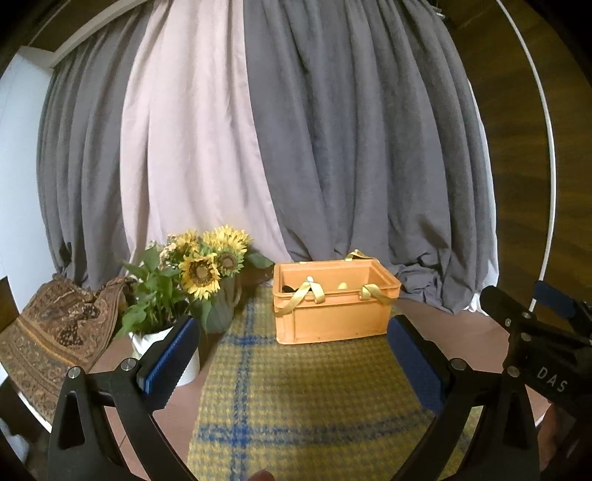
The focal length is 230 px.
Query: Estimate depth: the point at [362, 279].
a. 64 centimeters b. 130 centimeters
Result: a. 64 centimeters
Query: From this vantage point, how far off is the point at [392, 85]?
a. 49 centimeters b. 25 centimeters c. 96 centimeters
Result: a. 49 centimeters
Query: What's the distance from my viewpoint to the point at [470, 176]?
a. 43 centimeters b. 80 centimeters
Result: a. 43 centimeters
